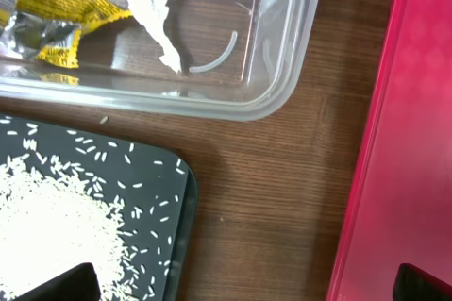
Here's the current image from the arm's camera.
Prompt: The distance from the gripper fingertips to the red tray near (448, 210) is what (centimeters)? Format: JSON
Response: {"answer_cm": 21.5}

Prompt: How far is the black tray near (167, 178) laterally from where the fingertips are (centimeters)? Format: JSON Positive means left.
Response: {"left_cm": 5.6}

Prompt: Camera-to-black tray near (167, 178) range (centimeters)? Format: JSON
Response: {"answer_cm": 21.3}

